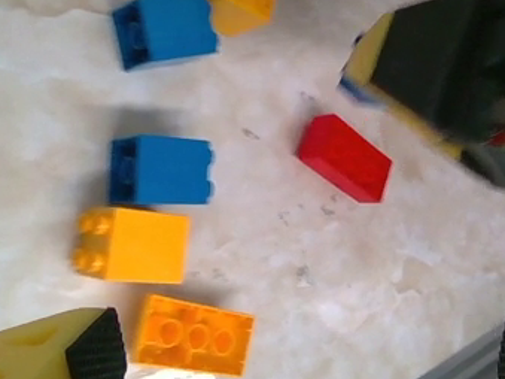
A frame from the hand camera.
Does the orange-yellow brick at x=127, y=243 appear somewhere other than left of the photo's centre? No.
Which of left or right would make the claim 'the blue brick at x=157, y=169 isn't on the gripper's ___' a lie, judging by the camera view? Left.
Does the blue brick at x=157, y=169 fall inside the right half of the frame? No.
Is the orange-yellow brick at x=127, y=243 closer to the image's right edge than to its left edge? No.
